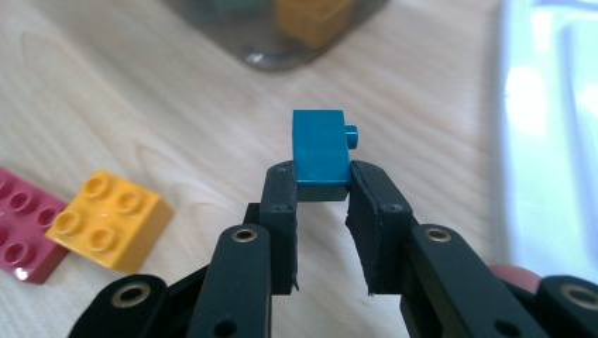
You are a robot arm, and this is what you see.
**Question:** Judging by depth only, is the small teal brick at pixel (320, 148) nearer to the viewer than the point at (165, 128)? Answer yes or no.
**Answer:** yes

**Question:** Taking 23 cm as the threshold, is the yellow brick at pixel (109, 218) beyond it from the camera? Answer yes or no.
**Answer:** no

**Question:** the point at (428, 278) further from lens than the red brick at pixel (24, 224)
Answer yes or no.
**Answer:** no

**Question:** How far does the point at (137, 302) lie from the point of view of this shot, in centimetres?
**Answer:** The point at (137, 302) is at a depth of 5.5 cm.

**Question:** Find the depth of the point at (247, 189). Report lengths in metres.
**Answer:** Seen from the camera, the point at (247, 189) lies at a depth of 0.144 m.

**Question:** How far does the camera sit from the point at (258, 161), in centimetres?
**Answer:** Measured from the camera, the point at (258, 161) is 15.1 cm away.

